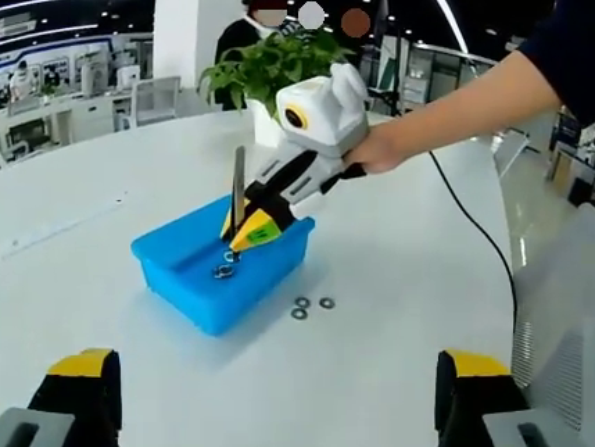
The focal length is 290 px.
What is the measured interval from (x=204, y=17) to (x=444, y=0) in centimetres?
346.4

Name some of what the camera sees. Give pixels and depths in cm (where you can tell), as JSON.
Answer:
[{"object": "container", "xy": [203, 279], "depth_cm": 29.5}, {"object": "black cable", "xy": [465, 208]}, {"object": "loose washers", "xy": [303, 301], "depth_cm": 28.8}, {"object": "potted plant", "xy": [273, 61], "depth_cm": 62.1}]

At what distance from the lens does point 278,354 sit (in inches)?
9.02

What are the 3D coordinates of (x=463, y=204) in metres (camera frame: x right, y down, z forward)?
(0.359, -0.040, 0.557)

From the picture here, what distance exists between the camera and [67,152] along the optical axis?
2.256ft

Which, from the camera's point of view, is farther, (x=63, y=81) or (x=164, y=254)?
(x=63, y=81)

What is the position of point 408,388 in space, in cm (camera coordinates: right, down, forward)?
(9.5, 13.6, 20.4)

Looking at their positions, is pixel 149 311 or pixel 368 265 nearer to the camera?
pixel 149 311

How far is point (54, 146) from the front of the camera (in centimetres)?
223.0

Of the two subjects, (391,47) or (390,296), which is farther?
(391,47)

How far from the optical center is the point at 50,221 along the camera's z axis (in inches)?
13.82

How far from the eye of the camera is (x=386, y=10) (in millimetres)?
1466

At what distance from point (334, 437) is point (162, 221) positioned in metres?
0.35

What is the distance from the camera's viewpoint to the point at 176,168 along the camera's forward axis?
582mm

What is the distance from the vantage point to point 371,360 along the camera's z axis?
0.23 m

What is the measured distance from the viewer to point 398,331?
0.856ft

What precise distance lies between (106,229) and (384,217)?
0.43m

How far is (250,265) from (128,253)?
0.514ft
